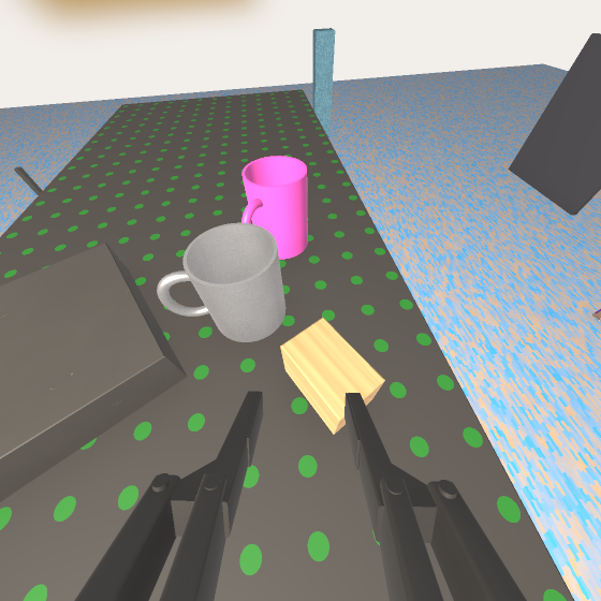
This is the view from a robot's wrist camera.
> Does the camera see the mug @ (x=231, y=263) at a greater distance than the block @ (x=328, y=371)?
Yes
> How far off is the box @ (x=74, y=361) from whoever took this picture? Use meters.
0.208 m
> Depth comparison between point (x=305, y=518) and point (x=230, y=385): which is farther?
Point (x=230, y=385)
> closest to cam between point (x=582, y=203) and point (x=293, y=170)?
Point (x=293, y=170)
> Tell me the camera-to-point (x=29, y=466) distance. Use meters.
0.187 m
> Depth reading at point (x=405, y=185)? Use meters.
1.858 m
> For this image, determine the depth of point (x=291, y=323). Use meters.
0.279 m
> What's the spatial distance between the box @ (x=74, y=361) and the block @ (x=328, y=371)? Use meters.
0.211 m
